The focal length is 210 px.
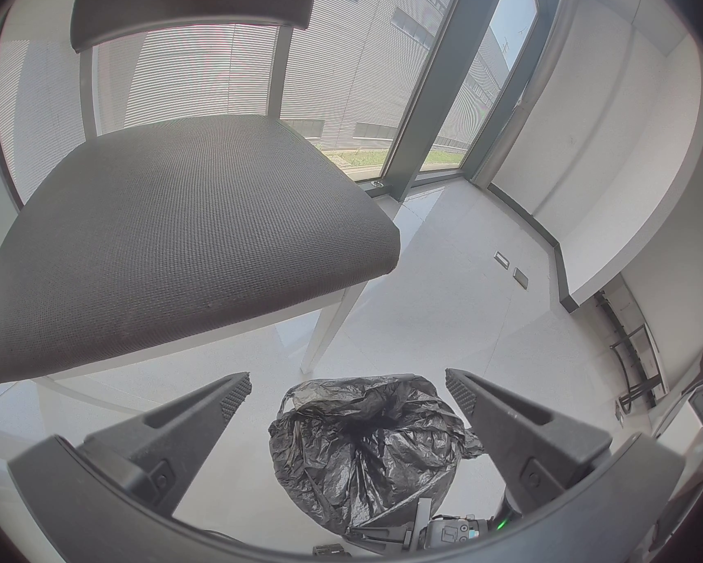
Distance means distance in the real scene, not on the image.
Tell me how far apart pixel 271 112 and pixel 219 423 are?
18.23 inches

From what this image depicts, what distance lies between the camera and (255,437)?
373 mm

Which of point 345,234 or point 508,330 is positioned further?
point 508,330

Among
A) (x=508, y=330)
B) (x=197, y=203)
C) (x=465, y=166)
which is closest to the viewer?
(x=197, y=203)

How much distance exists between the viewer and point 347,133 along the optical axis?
74.6 centimetres

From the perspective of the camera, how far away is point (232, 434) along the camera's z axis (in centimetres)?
35.9

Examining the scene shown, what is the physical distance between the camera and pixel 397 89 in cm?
70.5

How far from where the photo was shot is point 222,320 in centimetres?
10.3

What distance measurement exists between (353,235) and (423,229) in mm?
1014

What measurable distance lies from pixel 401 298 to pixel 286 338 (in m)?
0.41

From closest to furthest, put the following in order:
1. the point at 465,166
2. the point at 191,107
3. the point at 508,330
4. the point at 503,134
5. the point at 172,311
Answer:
the point at 172,311 < the point at 191,107 < the point at 508,330 < the point at 503,134 < the point at 465,166

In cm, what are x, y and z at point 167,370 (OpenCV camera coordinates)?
(-43.0, 21.7, 37.5)

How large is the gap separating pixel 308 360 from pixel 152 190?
371 mm

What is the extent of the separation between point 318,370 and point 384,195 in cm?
100.0

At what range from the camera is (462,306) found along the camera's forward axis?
2.670ft

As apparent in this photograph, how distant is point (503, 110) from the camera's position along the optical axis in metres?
1.42

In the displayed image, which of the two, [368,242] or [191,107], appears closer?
[368,242]

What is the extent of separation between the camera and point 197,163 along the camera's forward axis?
148 mm

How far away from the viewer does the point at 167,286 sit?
0.280 ft

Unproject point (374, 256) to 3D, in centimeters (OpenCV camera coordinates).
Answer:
(1.6, -1.8, 15.1)

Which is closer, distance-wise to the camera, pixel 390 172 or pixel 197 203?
pixel 197 203

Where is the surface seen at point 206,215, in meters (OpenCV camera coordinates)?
(-0.094, -0.043, 0.116)

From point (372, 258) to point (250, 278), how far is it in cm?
8.3
